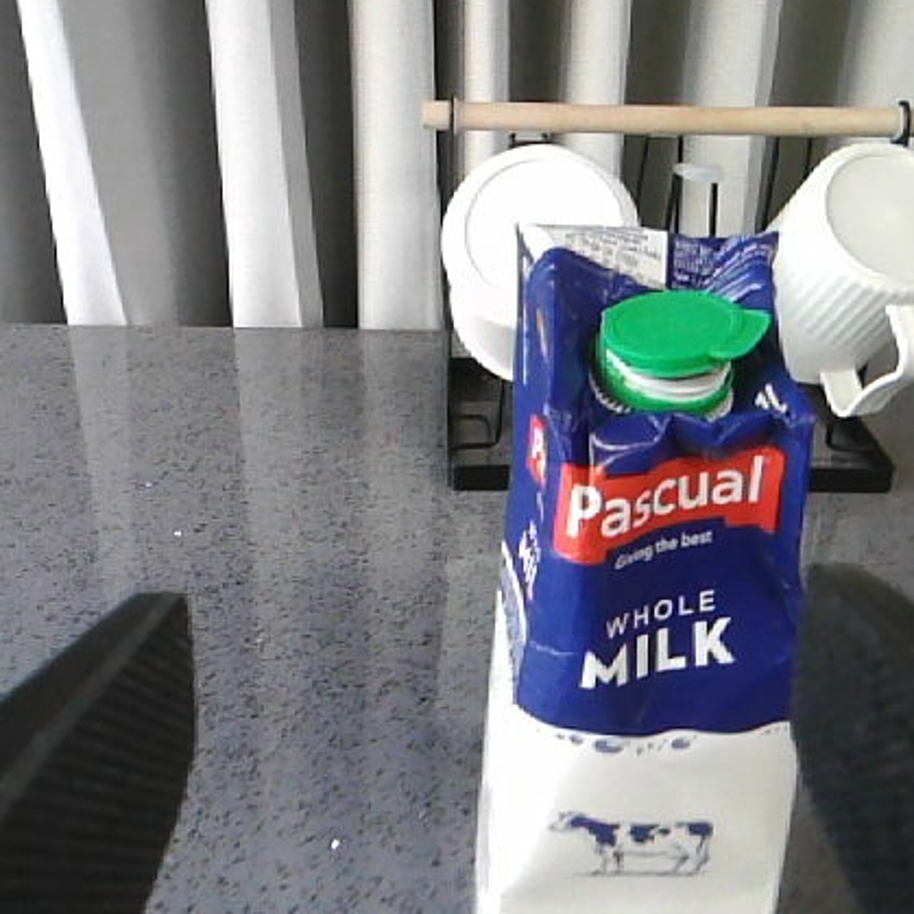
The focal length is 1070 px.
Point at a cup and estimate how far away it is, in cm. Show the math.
Position in the image: (875, 230)
Edge pixels: (865, 144), (885, 407)
Size in pixels = sqrt((885 - 865)^2 + (407 - 144)^2) = 264 px
True size: about 11.8 cm
Distance from the camera = focal length * true size / size in pixels = 1070 * 11.8 / 264 = 47.8 cm
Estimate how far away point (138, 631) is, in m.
0.095
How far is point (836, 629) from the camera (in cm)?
9.9
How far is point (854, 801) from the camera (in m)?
0.096
